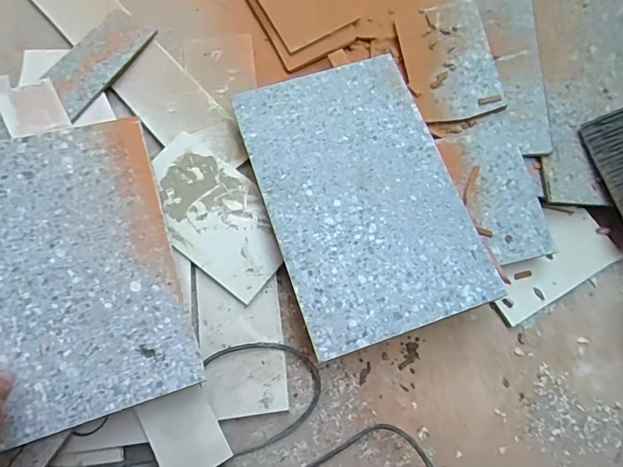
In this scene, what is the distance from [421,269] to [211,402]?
1.055 ft

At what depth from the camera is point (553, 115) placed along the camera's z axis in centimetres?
63.7

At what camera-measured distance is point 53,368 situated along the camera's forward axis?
1.639 ft

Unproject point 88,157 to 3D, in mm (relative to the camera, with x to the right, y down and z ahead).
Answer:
(-308, -105, 613)

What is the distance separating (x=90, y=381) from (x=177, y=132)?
366mm

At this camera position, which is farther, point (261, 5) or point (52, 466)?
point (261, 5)

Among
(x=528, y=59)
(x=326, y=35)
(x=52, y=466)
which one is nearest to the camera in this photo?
(x=52, y=466)

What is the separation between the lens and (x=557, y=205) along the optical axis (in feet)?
2.02

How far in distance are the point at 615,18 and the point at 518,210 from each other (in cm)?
40.0

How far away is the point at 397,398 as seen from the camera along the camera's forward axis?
57.0 cm

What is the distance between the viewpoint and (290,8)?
741 mm

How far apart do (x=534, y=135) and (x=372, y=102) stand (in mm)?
237

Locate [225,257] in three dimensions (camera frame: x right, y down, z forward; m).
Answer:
(-0.119, 0.033, 0.607)

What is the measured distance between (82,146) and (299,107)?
0.31 metres

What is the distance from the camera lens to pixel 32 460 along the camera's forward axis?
0.49 metres

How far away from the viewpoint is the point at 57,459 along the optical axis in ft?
1.69

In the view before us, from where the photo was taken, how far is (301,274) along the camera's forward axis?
556 millimetres

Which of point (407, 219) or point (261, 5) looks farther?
point (261, 5)

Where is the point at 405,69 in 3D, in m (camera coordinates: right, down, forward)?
(0.146, -0.256, 0.681)

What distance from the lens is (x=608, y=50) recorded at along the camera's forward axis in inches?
26.89

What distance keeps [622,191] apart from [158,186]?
2.105 ft

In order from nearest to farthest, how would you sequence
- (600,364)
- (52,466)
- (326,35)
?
(52,466), (600,364), (326,35)
